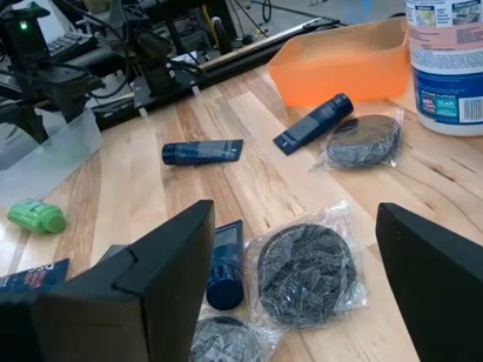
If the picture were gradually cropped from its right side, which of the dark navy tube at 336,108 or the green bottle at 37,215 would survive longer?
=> The green bottle
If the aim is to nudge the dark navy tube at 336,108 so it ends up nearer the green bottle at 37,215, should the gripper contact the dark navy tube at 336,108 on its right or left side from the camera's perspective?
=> Right
